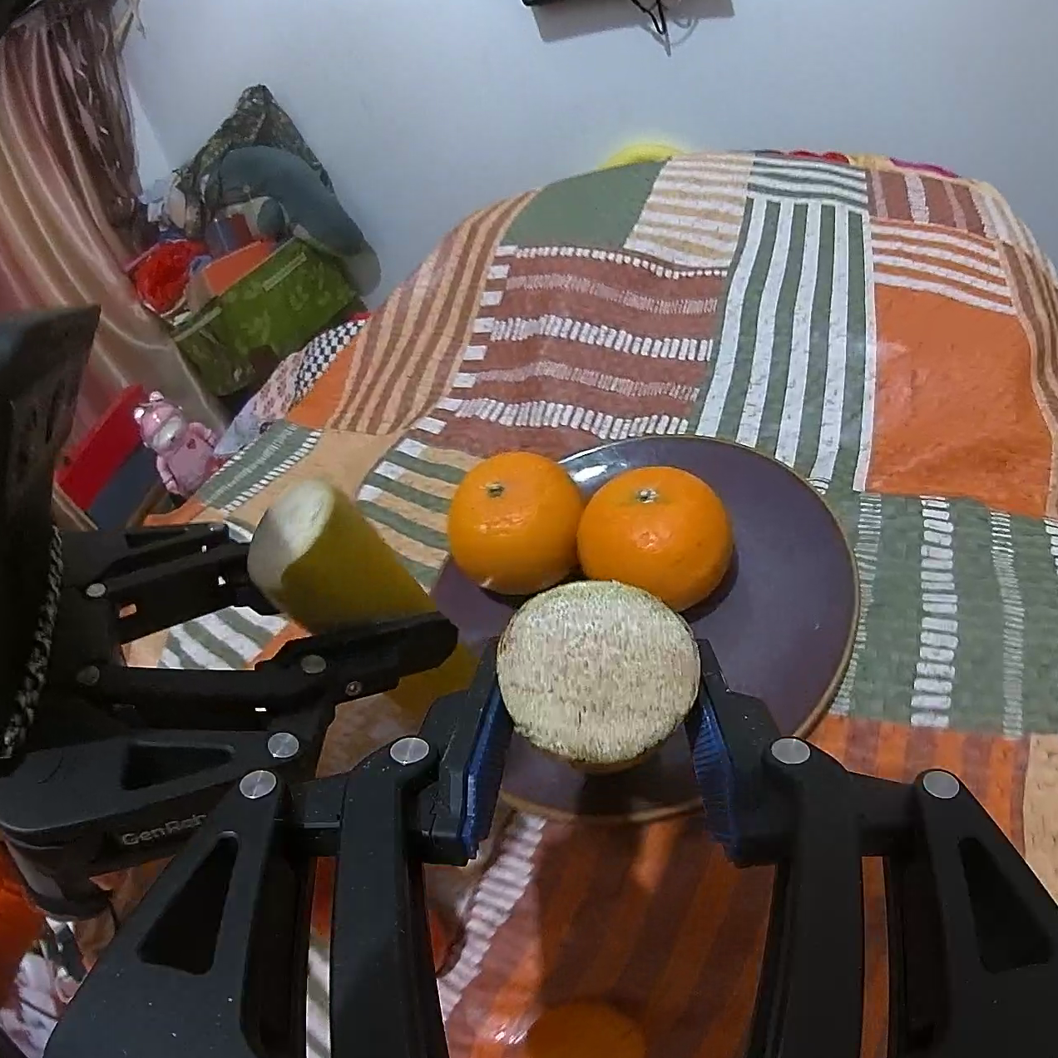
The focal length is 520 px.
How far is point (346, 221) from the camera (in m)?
1.13
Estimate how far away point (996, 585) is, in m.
0.17
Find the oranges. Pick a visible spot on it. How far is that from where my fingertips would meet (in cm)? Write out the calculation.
Where the fingertips would meet: at (598, 671), depth ≈ 12.9 cm
Oranges: at (516, 520), depth ≈ 21.2 cm
Ahead = object depth - fingertip depth = 21.2 - 12.9 = 8.3 cm
Right of the fingertips ≈ -3.3 cm
Down from the fingertips ≈ -4.0 cm
Straight-line distance = √(ahead² + right² + down²) = √(8.3² + (-3.3)² + (-4.0)²) = 9.8 cm
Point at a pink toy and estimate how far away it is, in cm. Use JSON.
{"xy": [176, 441], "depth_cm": 68.8}
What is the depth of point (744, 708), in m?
0.09
